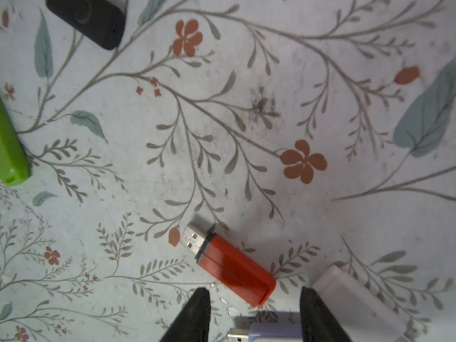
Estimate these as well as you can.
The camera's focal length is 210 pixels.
In image pixels, stepping by dx = x of the pale pink usb drive @ (362, 306) minus x of the uncapped lilac usb drive @ (270, 330) moves you which way, right or left?
right

Measuring horizontal pixel position from the image's left edge, is the pale pink usb drive @ (362, 306) farther from that edge than the uncapped lilac usb drive @ (270, 330)?
yes

Reading the picture upward from its lower edge, which comes last, the uncapped red usb drive @ (233, 268) or the uncapped lilac usb drive @ (270, 330)?
the uncapped red usb drive

